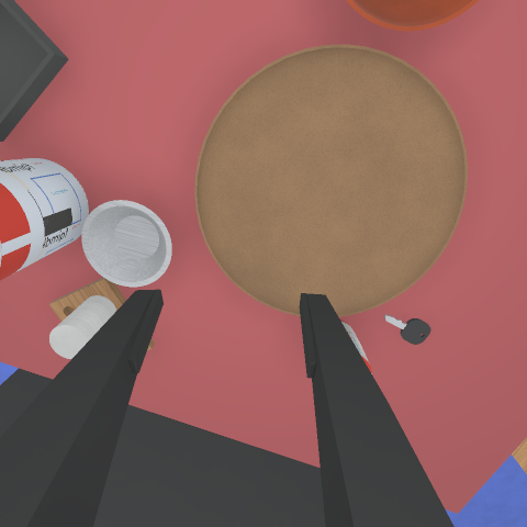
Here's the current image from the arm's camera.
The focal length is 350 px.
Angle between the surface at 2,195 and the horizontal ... 90 degrees
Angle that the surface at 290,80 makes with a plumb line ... 67 degrees
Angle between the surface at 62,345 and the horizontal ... 0 degrees
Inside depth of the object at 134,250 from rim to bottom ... 2cm
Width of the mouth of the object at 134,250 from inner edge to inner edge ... 6cm
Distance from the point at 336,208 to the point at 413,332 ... 14cm
